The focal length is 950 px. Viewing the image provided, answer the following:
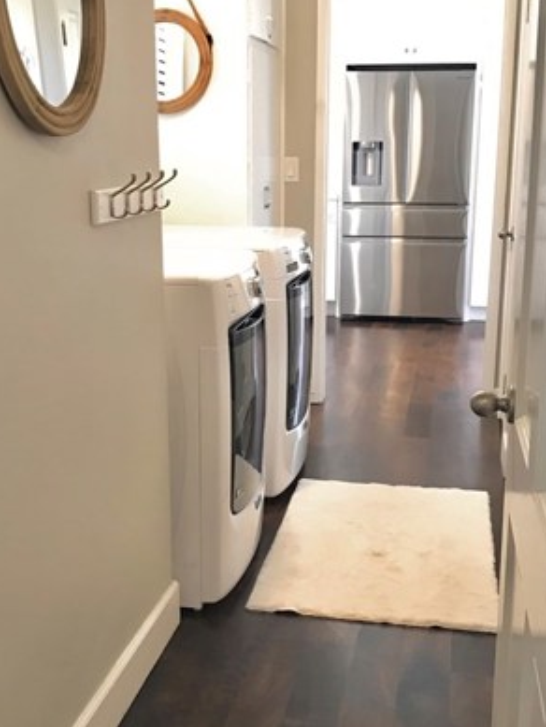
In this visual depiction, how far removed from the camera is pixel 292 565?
10.1 feet

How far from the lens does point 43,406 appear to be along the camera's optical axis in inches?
70.9

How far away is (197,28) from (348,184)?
3227mm

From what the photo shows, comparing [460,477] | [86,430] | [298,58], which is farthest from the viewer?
[298,58]

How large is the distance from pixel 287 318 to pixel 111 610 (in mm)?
1524

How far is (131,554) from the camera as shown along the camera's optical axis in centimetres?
234

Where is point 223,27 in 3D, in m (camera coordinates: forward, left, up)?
(3.90, 0.20, 1.37)

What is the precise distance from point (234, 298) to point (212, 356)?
0.63 ft

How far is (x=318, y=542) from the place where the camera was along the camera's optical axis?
3.25 meters

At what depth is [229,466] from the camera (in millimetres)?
2782

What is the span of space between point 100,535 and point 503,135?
10.6 feet

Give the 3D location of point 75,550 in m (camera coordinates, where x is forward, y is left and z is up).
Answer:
(1.99, 0.41, -0.39)

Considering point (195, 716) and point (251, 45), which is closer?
point (195, 716)

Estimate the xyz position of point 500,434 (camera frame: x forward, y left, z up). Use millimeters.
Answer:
(4410, -1048, -329)

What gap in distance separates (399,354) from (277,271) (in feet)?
9.18

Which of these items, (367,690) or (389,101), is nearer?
(367,690)

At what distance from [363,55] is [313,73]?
8.26ft

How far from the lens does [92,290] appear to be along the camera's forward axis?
2.01 m

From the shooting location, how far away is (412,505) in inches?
142

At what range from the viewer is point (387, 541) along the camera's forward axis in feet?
10.7

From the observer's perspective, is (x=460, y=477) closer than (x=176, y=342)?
No

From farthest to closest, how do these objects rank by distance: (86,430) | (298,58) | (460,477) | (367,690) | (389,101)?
(389,101)
(298,58)
(460,477)
(367,690)
(86,430)

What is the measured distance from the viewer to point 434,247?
6.97 metres
